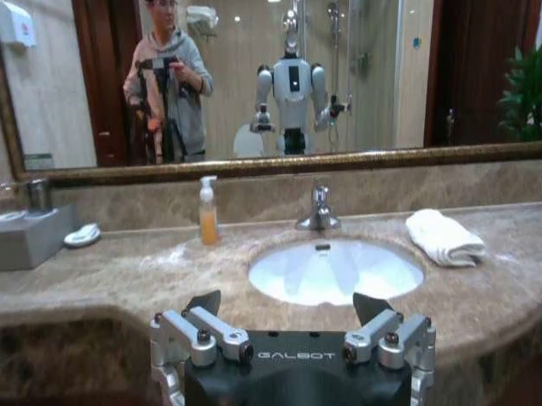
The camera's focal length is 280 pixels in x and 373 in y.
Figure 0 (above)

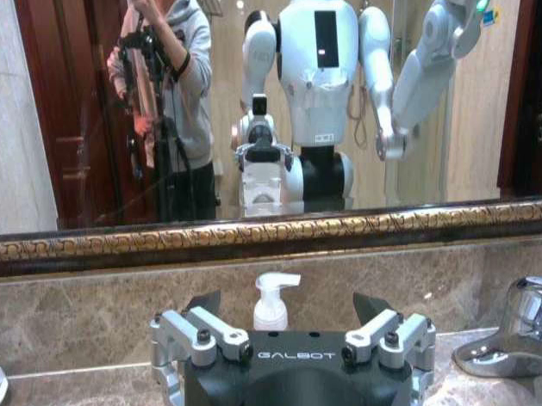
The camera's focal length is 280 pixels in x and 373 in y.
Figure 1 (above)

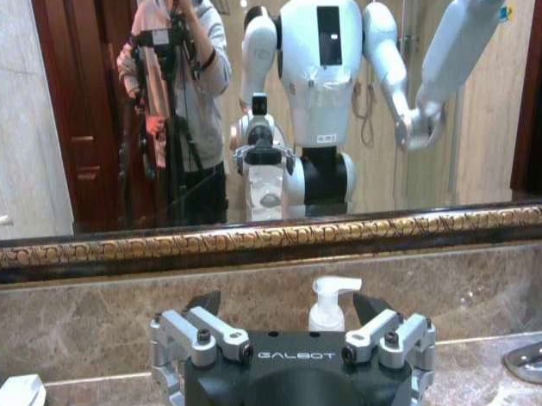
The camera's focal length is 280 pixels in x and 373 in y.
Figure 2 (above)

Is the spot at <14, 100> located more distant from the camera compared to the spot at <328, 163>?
Yes

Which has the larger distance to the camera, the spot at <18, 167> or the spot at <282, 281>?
spot at <18, 167>

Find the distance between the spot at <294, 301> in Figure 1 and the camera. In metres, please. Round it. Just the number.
0.31

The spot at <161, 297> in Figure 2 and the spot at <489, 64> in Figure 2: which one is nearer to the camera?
spot at <161, 297> in Figure 2

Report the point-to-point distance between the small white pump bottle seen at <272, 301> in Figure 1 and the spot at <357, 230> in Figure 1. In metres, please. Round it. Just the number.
0.11

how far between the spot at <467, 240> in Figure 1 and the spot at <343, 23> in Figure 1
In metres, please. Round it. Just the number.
0.46

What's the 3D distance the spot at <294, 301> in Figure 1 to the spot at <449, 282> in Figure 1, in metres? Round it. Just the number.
0.17

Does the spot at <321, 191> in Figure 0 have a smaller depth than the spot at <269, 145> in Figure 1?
No

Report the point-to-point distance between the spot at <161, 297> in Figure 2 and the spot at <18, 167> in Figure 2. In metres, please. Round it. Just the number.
0.73

